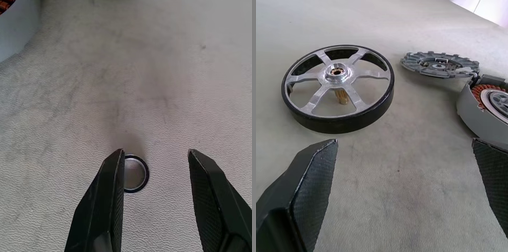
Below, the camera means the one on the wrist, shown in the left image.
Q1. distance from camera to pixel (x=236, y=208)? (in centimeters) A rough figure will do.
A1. Roughly 7 cm.

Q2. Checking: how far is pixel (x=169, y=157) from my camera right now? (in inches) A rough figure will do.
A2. Roughly 5 in.

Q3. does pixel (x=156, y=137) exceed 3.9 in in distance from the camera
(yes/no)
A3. Yes.

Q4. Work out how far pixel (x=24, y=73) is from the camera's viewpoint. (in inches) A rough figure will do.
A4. Roughly 6 in.

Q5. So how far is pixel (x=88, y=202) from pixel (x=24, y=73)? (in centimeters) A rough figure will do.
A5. Roughly 11 cm.

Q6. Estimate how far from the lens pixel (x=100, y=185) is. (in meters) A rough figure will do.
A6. Roughly 0.07 m.

